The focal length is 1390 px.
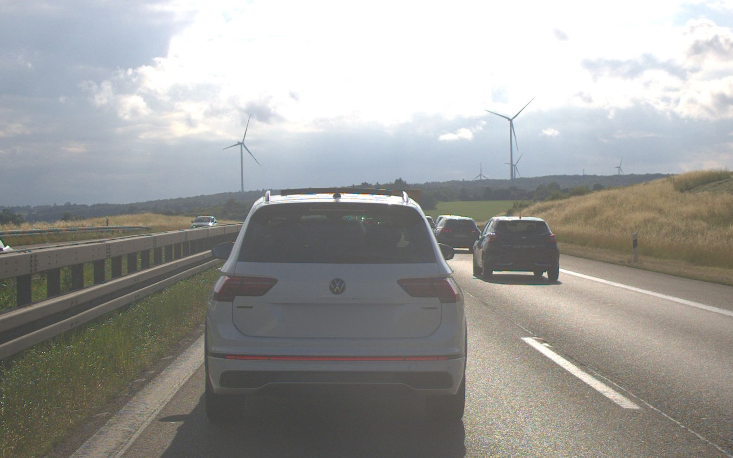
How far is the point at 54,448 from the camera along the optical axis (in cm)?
893

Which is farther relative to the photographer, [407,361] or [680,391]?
[680,391]

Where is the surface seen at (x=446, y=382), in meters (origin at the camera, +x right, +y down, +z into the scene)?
(0.51, 0.97, 8.90)

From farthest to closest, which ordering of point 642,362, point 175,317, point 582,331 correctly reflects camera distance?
point 582,331 → point 175,317 → point 642,362

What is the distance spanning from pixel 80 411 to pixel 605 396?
4.35 m

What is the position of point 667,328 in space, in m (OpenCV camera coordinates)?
(4.05, 1.33, 18.73)

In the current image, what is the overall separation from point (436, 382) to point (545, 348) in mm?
6991

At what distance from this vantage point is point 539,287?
1121 inches

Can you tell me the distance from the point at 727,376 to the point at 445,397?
5.17 m

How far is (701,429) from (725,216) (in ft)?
220

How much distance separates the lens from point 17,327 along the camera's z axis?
32.9 ft

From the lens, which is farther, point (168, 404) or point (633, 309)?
point (633, 309)

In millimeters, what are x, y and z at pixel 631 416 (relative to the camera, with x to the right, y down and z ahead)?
(1990, 1401, 10481)

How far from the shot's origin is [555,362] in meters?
14.3

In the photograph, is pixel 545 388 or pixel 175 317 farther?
pixel 175 317

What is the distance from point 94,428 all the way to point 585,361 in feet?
20.2

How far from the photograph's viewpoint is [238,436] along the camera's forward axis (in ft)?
30.8

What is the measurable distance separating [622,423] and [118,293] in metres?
6.19

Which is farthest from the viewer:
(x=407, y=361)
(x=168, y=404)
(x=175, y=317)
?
(x=175, y=317)

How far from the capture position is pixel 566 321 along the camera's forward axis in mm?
19493

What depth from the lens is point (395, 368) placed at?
8.82 m

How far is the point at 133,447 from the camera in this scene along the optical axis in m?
9.03

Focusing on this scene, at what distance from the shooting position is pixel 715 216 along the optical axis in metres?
76.8
